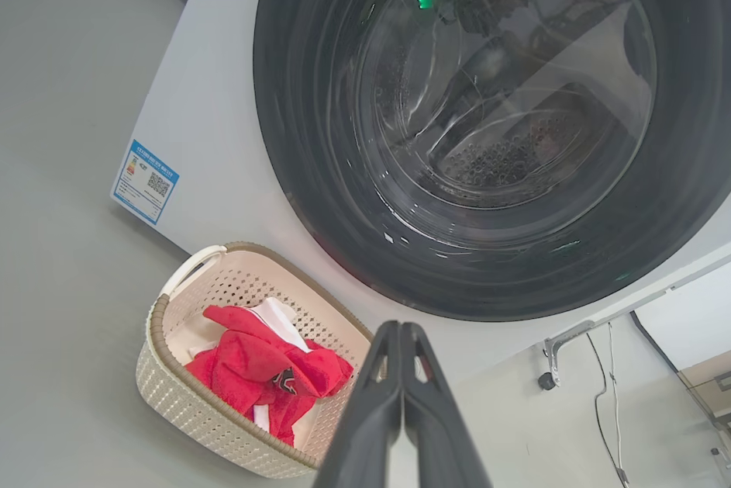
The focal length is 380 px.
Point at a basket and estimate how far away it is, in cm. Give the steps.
Location: (234, 275)
Edge pixels: (205, 446), (295, 267)
Span in the image = sqrt((295 - 205)^2 + (446 - 267)^2) = 200 px
Actual span: about 23.6 cm
Distance = focal length * actual span / span in the image = 380 * 23.6 / 200 = 44.8 cm
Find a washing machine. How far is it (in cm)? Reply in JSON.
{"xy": [506, 158], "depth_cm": 43.8}
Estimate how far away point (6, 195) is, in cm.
43.4
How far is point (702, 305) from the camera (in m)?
2.91
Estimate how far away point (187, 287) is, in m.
0.40
